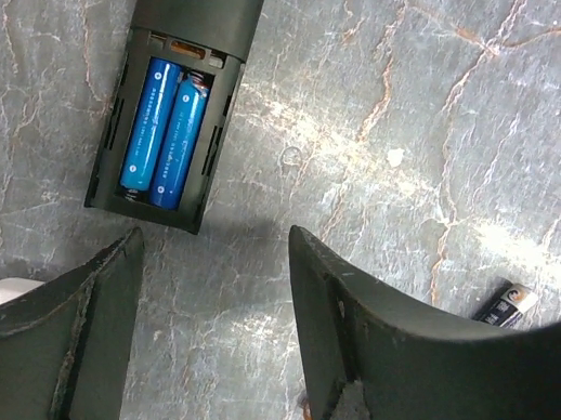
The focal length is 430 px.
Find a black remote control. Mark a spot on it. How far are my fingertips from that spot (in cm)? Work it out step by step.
Where the fingertips would meet: at (214, 240), depth ≈ 14.9 cm
Black remote control: at (193, 22), depth ≈ 13.3 cm
Ahead = object depth − fingertip depth = 13.3 − 14.9 = -1.6 cm
Right of the fingertips ≈ -0.6 cm
Down from the fingertips ≈ -7.1 cm
Straight-line distance = √(ahead² + right² + down²) = √((-1.6)² + (-0.6)² + (-7.1)²) = 7.3 cm
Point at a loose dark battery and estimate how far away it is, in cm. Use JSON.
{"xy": [505, 305], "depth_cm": 16.7}
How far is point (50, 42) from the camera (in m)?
0.142
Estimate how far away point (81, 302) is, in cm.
8.7
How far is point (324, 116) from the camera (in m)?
0.156
